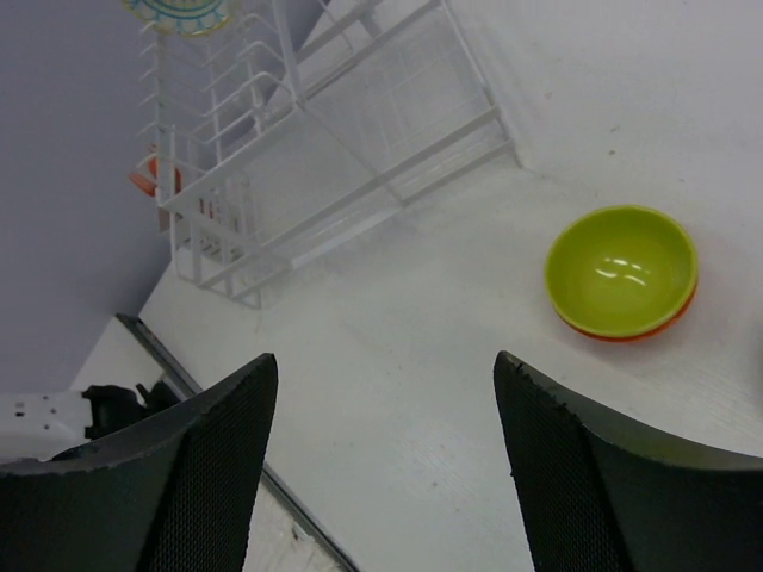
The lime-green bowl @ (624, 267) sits 12.8 inches from the gripper's fingertips.
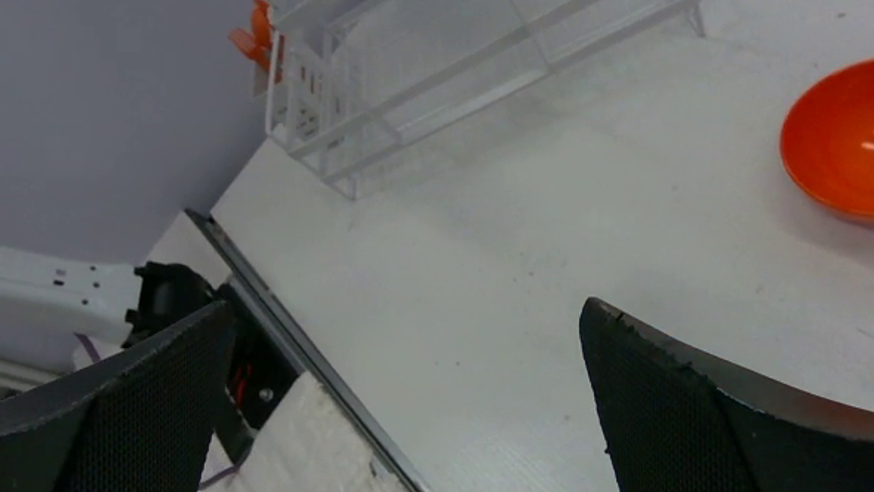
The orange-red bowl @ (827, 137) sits 14.2 inches from the gripper's fingertips.
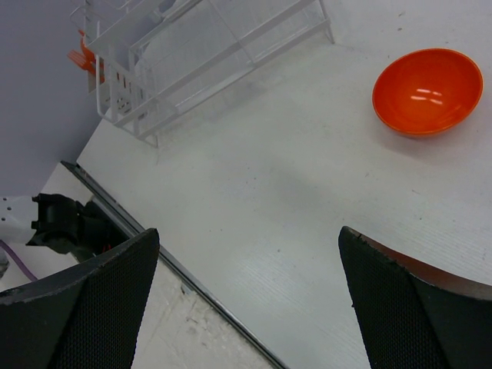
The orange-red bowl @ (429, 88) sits 13.5 inches from the gripper's fingertips.
